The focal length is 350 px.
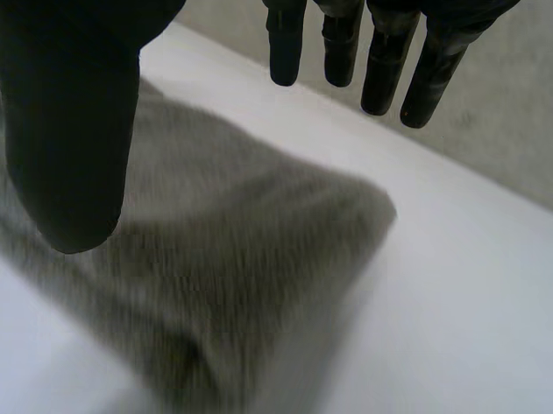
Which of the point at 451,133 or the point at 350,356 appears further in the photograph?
the point at 451,133

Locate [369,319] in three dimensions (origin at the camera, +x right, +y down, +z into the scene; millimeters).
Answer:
(90, 109, 336)

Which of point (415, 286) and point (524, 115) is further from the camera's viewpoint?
point (524, 115)

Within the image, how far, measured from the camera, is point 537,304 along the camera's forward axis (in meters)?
0.405

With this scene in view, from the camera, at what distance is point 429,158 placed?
61.1 centimetres

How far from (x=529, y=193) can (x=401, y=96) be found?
0.276 m

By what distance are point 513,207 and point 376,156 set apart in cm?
23.4

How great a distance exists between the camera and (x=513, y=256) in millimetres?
460

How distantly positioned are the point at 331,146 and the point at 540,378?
14.64 inches

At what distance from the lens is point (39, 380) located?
23.9cm

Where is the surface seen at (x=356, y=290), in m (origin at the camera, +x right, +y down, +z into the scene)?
(0.082, 0.086, 0.358)

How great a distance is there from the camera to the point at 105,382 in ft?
0.810

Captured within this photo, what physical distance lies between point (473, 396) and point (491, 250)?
21.8 cm

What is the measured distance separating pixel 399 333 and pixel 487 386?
86mm

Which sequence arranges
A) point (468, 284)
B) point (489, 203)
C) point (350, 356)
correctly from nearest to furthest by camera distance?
point (350, 356), point (468, 284), point (489, 203)

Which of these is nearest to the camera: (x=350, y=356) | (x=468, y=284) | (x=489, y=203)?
(x=350, y=356)

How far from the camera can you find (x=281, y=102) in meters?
0.620

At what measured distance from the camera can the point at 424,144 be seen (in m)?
0.650

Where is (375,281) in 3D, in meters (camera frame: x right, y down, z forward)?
(0.105, 0.079, 0.370)

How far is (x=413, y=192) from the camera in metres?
0.502

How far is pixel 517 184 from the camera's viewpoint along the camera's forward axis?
0.592m

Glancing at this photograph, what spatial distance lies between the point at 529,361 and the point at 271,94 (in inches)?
21.01

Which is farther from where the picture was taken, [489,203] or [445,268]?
[489,203]
